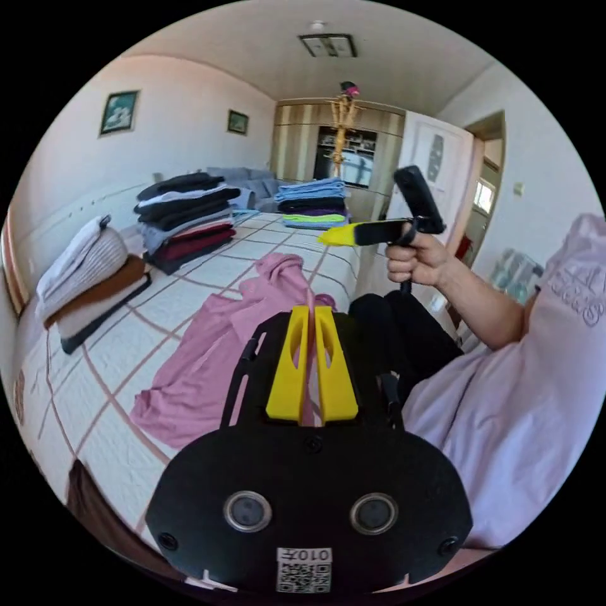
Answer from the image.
is the camera less than 70 cm away from the surface at <403, 353>
Format: JSON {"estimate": true}
Length of the straight line joining the surface at <401, 456> and the surface at <339, 411>? Report lengths in cm. Round it. Format: JSON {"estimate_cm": 3}
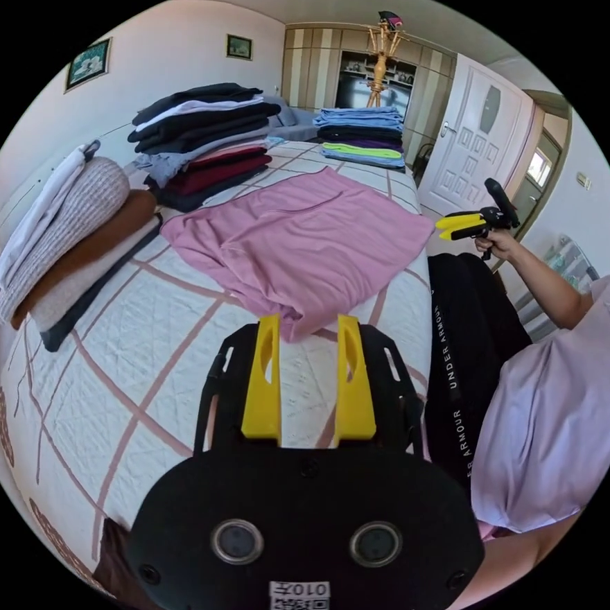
is the camera less than 10 cm away from the surface at <164, 391>
Format: JSON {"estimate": false}
Length of the straight line joining the surface at <204, 324> and the surface at <168, 270>? Report lengths in cm. Round it. Format: JSON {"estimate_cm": 16}
